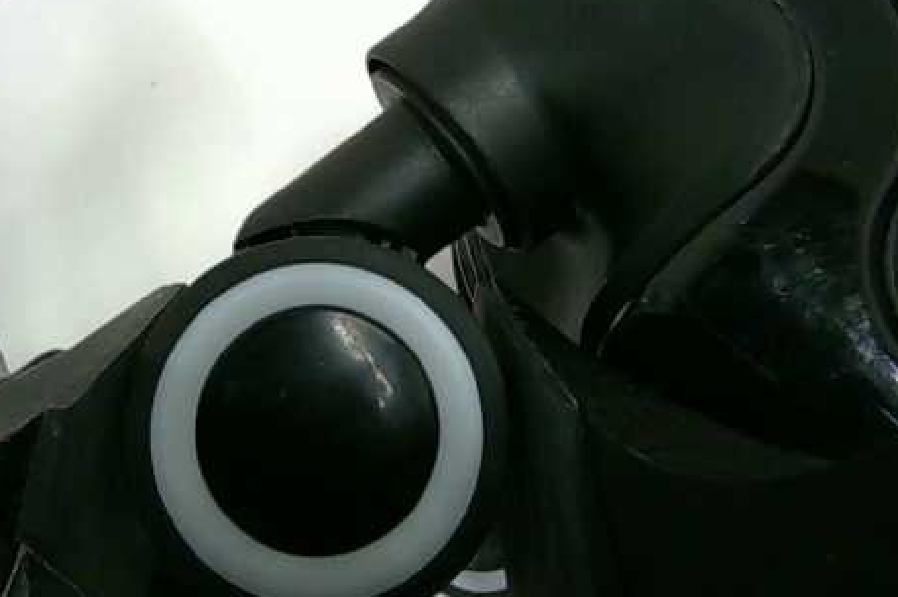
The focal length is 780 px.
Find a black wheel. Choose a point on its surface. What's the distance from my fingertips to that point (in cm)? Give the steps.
Where the fingertips would meet: pixel (332, 298), depth ≈ 14.9 cm
Black wheel: pixel (317, 438), depth ≈ 10.4 cm
Forward = object depth - fingertip depth = 10.4 - 14.9 = -4.5 cm
Right of the fingertips ≈ 0.0 cm
Down from the fingertips ≈ 1.3 cm
Distance = sqrt(forward^2 + right^2 + down^2) = sqrt((-4.5)^2 + 0.0^2 + 1.3^2) = 4.7 cm
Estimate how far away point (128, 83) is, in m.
0.47
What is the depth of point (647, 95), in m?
0.12
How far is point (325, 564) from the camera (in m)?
0.10
